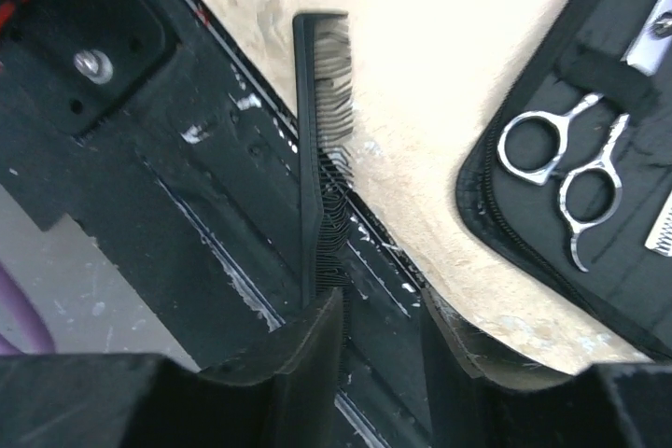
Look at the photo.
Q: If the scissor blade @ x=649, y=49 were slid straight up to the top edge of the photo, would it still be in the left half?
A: no
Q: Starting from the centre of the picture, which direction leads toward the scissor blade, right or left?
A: right
